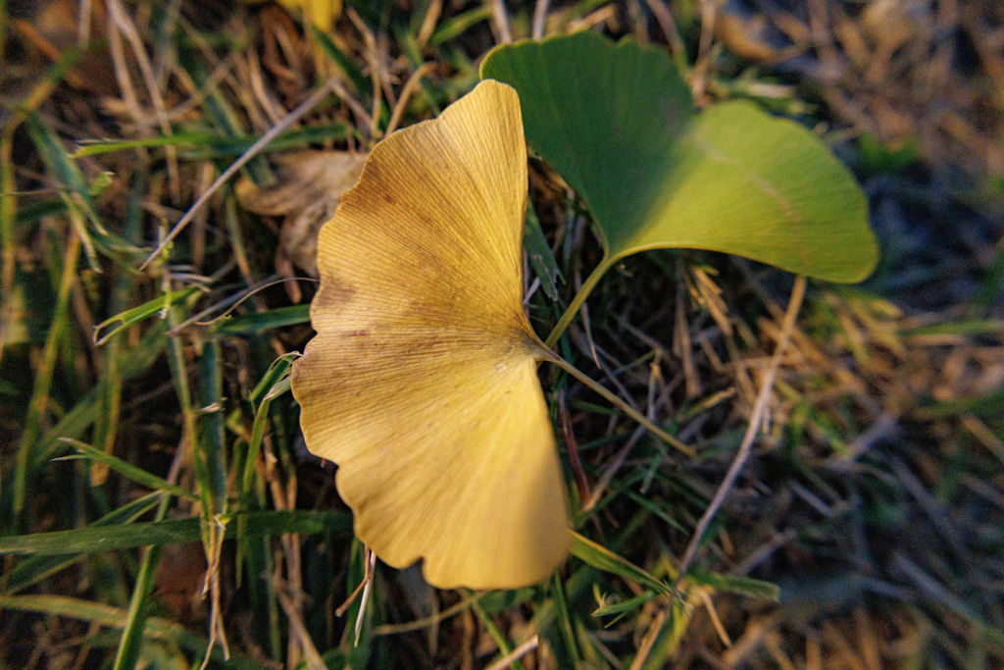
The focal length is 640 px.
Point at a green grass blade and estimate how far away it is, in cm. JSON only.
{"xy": [139, 313], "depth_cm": 8.6}
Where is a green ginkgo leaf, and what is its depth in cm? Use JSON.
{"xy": [682, 161], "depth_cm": 9.2}
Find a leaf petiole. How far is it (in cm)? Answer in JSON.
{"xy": [618, 401], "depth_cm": 8.3}
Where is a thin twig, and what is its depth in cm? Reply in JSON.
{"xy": [750, 429], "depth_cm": 10.3}
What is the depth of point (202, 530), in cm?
8.5
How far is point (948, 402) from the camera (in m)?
0.12
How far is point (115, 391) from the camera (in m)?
0.09
